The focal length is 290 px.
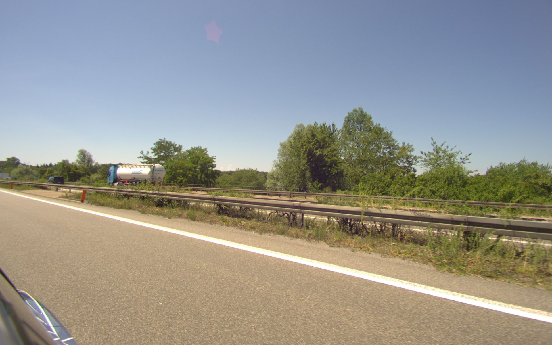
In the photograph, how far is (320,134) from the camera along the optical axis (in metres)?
37.9

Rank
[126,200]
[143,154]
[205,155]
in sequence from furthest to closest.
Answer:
[143,154], [205,155], [126,200]

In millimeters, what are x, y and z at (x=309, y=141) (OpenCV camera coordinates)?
(4629, -3614, 35108)

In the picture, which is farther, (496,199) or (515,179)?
(515,179)

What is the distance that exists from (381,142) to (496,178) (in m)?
12.9

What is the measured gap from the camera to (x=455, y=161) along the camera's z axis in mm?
31742

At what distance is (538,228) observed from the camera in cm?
496

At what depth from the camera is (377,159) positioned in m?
32.7

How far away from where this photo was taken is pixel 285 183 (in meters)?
43.1

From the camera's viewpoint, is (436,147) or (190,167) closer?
(436,147)

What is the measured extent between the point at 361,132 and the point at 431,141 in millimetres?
8360

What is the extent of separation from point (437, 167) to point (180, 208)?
29443 millimetres

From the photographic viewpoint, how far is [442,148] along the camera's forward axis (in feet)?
105

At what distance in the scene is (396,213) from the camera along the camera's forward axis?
6.54m

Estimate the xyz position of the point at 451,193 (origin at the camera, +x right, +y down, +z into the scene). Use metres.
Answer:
(15.41, 1.84, 24.54)

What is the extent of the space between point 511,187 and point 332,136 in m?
19.4

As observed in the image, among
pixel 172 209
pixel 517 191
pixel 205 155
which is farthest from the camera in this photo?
pixel 205 155

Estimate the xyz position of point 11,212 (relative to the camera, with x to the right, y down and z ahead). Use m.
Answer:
(-10.65, 1.62, 11.73)

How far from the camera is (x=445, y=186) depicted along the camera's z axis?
2535 cm

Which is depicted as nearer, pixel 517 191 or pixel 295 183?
pixel 517 191

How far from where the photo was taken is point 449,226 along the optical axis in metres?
5.80

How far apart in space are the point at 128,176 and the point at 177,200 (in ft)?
114

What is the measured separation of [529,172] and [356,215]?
2851cm
